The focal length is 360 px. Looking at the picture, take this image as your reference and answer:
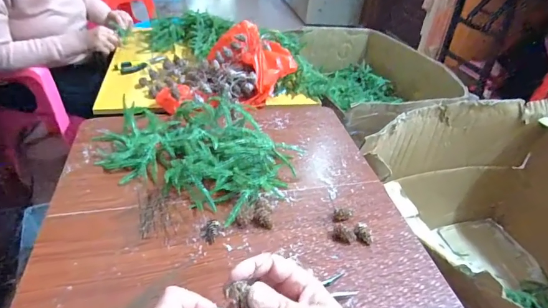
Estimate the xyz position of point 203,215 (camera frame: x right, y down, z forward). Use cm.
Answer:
(-11.6, 10.1, 59.6)

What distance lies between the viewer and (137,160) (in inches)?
25.60

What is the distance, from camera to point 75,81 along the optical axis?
4.046 ft

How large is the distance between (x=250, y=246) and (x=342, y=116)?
0.570 metres

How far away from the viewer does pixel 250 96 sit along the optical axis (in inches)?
35.93

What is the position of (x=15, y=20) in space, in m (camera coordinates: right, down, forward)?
(-0.699, -0.364, 0.966)

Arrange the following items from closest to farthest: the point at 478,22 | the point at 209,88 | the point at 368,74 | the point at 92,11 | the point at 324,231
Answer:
the point at 324,231, the point at 209,88, the point at 92,11, the point at 368,74, the point at 478,22

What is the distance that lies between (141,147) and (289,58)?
0.450m

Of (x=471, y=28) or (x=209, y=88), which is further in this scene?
(x=471, y=28)

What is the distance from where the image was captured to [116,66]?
1.029 metres

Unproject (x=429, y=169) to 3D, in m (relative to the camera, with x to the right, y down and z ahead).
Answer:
(0.506, 0.049, 1.147)

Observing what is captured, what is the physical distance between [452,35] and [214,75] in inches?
68.47

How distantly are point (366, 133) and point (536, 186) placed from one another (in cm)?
67.2

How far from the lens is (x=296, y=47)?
120.3cm

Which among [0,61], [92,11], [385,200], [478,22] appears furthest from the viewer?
[478,22]

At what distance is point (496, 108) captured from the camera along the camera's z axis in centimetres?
103.6

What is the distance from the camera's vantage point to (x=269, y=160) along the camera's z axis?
2.179ft

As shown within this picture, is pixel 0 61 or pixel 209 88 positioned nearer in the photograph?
pixel 209 88

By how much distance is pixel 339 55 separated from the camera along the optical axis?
1564mm

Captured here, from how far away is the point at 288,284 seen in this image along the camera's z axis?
13.15 inches

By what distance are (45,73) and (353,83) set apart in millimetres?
1073

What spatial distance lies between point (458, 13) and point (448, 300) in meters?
1.921

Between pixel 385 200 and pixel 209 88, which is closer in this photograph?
pixel 385 200
